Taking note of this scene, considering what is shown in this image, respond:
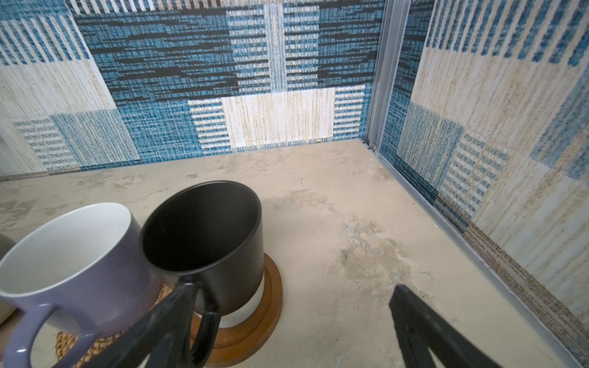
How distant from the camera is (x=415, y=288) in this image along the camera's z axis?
0.729ft

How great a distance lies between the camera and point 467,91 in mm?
287

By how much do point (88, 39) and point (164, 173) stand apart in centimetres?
24.9

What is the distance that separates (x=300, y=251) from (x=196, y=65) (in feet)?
1.268

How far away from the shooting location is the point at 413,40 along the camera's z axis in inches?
14.81

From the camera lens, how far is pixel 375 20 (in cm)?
41.3

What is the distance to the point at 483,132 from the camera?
273mm

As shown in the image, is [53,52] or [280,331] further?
[53,52]

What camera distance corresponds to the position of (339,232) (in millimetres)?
283

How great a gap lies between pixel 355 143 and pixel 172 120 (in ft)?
1.349

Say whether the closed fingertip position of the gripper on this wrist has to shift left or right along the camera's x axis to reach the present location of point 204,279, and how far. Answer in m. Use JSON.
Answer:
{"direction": "left", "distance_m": 0.053}

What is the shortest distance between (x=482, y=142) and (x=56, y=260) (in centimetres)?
49.3

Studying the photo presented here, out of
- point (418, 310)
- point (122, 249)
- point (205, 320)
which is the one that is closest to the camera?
point (418, 310)

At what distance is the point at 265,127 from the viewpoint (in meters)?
0.495

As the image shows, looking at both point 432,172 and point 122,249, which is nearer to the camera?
point 122,249

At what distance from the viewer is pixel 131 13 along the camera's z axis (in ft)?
1.168

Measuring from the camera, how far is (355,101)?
1.614 ft

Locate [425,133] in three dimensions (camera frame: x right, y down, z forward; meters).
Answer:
(0.243, -0.081, 0.376)

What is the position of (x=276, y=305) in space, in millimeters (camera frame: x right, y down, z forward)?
(-14, 114, 203)

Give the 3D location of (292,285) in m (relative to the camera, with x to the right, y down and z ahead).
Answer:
(0.002, 0.108, 0.228)

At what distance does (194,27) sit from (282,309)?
0.452 metres

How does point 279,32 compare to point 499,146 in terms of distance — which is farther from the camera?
point 279,32

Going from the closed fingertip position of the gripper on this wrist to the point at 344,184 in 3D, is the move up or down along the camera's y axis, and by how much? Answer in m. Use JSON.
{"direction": "up", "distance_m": 0.046}

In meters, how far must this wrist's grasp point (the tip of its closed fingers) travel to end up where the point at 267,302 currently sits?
0.130

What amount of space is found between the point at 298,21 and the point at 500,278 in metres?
0.497

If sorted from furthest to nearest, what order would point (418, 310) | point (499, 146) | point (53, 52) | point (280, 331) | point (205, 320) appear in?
1. point (53, 52)
2. point (499, 146)
3. point (280, 331)
4. point (205, 320)
5. point (418, 310)

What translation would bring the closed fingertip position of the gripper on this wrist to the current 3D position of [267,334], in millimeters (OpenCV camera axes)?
(-20, 79, 92)
